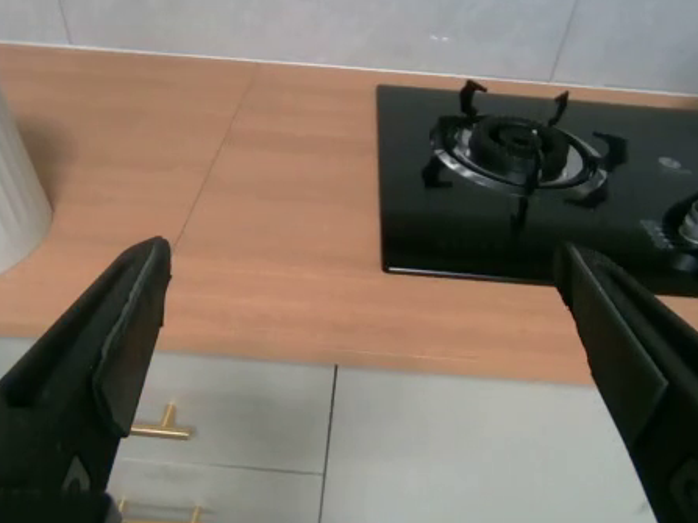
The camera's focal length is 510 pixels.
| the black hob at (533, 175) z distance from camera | 610 mm |
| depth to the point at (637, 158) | 674 mm |
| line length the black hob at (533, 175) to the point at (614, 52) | 449 mm |
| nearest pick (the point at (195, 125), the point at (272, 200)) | the point at (272, 200) |
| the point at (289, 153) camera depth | 610 mm |
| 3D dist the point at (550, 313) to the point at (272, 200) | 293 mm |
